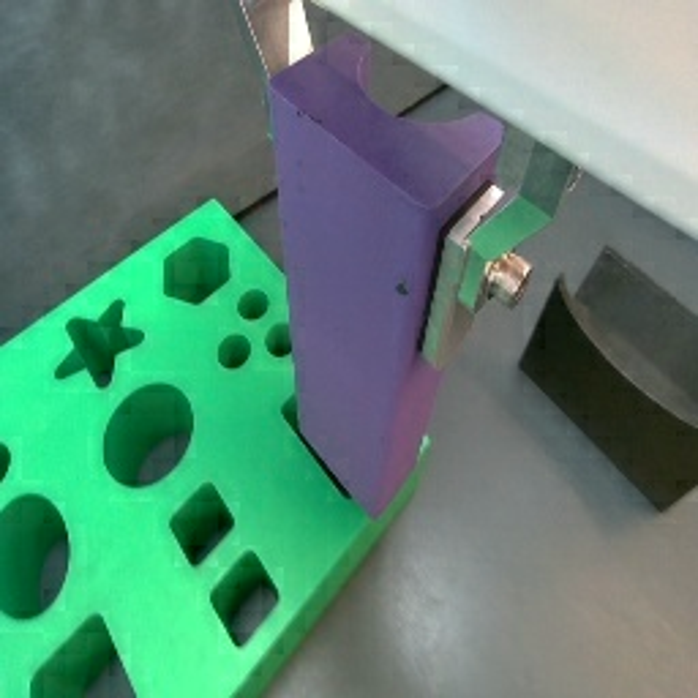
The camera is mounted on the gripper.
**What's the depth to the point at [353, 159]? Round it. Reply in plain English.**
From the look of it, the point at [353, 159] is 11 cm from the camera.

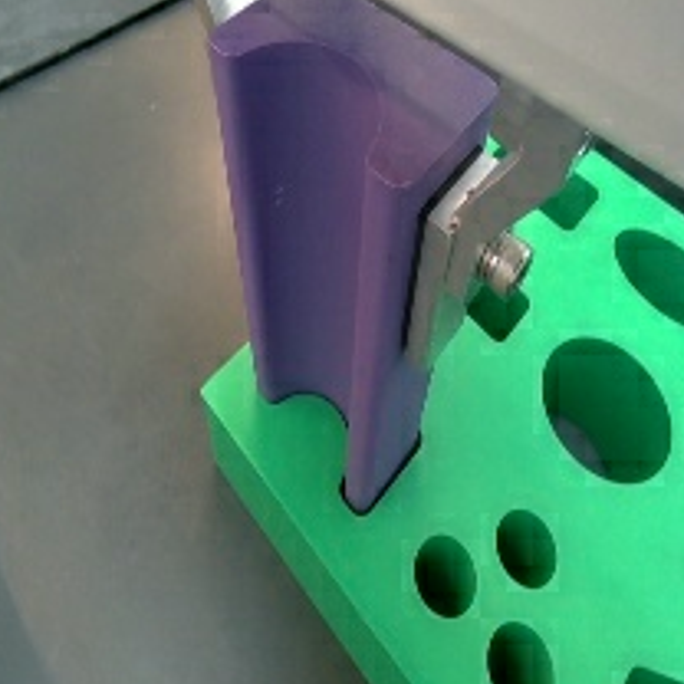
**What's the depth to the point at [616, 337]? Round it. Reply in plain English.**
From the look of it, the point at [616, 337] is 23 cm from the camera.

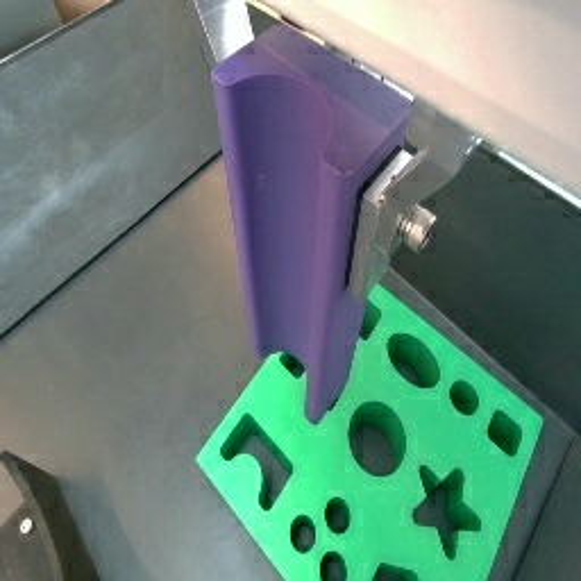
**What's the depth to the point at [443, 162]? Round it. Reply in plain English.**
From the look of it, the point at [443, 162] is 10 cm from the camera.

